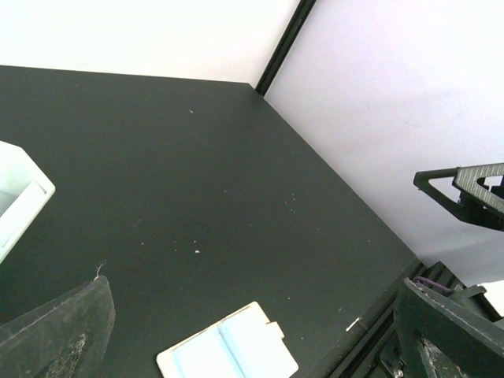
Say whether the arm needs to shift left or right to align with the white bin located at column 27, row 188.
Left.
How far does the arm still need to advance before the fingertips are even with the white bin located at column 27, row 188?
25.1cm.
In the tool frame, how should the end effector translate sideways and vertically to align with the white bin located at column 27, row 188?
27.0cm to the left / 8.2cm down.
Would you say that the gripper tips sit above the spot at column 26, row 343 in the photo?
Yes.
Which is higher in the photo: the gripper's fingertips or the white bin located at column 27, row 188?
The white bin located at column 27, row 188.
